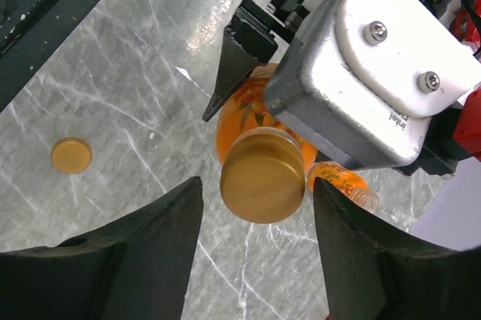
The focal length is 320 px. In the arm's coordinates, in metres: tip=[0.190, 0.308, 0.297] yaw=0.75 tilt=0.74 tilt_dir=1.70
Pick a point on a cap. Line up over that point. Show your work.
Cap: at (263, 180)
Where the gripper would land: (256, 185)
Error right in the picture: about 0.001 m
Error up in the picture: about 0.004 m
Picture right, in the arm's axes = (cos(yaw), sin(yaw)) = (cos(0.75), sin(0.75)) = (0.732, 0.682)
Picture up, in the arm's axes = (-sin(yaw), cos(yaw)) = (-0.682, 0.732)
Move = error right * picture right + error up * picture up = 0.001 * (0.732, 0.682) + 0.004 * (-0.682, 0.732) = (-0.002, 0.004) m
New position = tip + move = (0.190, 0.308) + (-0.002, 0.004) = (0.188, 0.312) m
Length of the move = sqrt((-0.002)^2 + 0.004^2) = 0.004 m
Lined up to begin with (within 0.02 m)? 0.004 < 0.02, so yes
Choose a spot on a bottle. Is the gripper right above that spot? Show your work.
Bottle: at (266, 161)
Where the gripper would land: (256, 185)
Error right in the picture: about 0.002 m
Error up in the picture: about 0.014 m
Picture right, in the arm's axes = (cos(yaw), sin(yaw)) = (cos(0.75), sin(0.75)) = (0.732, 0.682)
Picture up, in the arm's axes = (-sin(yaw), cos(yaw)) = (-0.682, 0.732)
Move = error right * picture right + error up * picture up = 0.002 * (0.732, 0.682) + 0.014 * (-0.682, 0.732) = (-0.008, 0.012) m
New position = tip + move = (0.190, 0.308) + (-0.008, 0.012) = (0.182, 0.320) m
Length of the move = sqrt((-0.008)^2 + 0.012^2) = 0.014 m
Lined up (within 0.02 m)? 0.014 < 0.02, so yes
